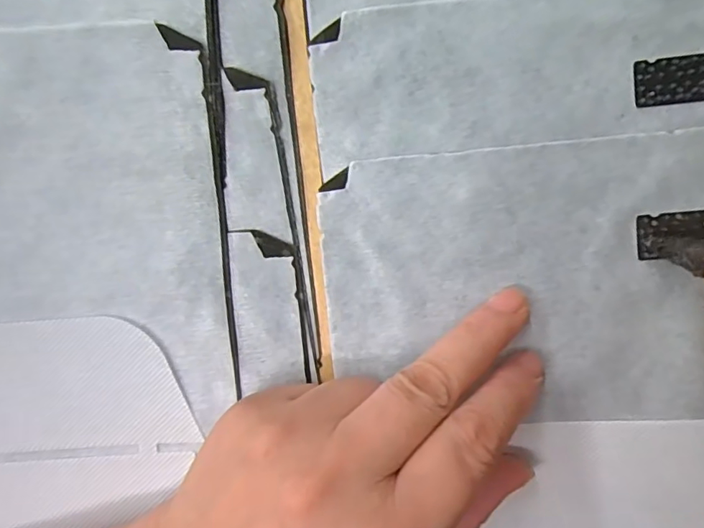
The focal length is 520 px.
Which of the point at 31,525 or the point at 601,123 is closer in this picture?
the point at 601,123

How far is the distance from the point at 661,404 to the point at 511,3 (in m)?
0.153

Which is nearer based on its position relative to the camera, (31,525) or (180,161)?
(180,161)

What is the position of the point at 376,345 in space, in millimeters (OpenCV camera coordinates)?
(9, 31, 198)

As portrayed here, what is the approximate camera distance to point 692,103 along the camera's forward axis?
18.3cm

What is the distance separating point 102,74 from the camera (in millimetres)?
184

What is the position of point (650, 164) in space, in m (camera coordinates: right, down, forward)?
(0.105, -0.035, 0.184)

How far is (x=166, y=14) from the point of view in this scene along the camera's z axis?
7.17 inches

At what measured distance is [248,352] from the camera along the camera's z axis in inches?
7.92

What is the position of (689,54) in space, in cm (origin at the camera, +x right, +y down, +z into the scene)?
(11.6, -7.2, 17.9)

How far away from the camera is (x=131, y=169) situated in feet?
0.628

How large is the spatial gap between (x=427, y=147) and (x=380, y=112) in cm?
2.1

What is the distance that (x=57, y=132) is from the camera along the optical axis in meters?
0.189

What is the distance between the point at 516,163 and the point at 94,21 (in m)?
0.158

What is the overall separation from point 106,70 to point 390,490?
6.62 inches

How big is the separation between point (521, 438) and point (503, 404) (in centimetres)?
4.0

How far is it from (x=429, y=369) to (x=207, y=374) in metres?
0.086

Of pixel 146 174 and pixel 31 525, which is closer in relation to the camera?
pixel 146 174

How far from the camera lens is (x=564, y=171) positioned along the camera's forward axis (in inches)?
7.36

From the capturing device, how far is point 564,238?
19.0 centimetres

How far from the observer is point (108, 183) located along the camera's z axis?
19.2 centimetres
